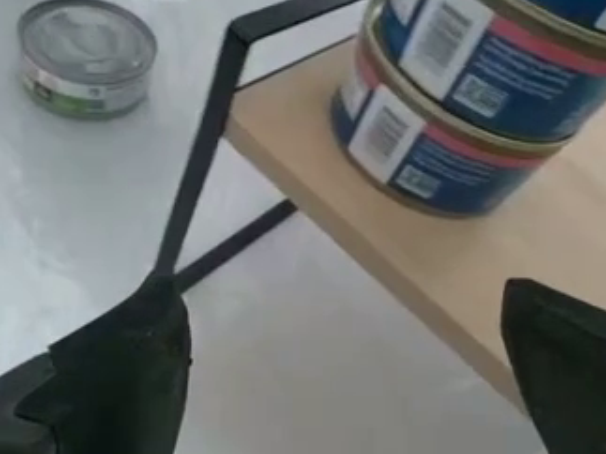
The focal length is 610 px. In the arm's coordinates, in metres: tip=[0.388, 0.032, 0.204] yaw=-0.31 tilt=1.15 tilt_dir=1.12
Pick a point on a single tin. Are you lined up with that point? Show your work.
Single tin: pixel (87, 57)
Where the gripper would land if lowered straight down: below the image
Gap right in the image ~ -0.104 m
Gap up in the image ~ 0.284 m
Image right, in the arm's axes = (cos(yaw), sin(yaw)) = (cos(-0.31), sin(-0.31)) = (0.952, -0.305)
Image up, in the arm's axes = (-sin(yaw), cos(yaw)) = (0.305, 0.952)
Move = gap right * image right + gap up * image up = -0.104 * (0.952, -0.305) + 0.284 * (0.305, 0.952) = (-0.012, 0.302) m
New position = tip + move = (0.388, 0.032) + (-0.012, 0.302) = (0.376, 0.334) m
Length of the move = sqrt((-0.012)**2 + 0.302**2) = 0.302 m
Lined up (within 0.02 m)? 0.302 >= 0.02, so no
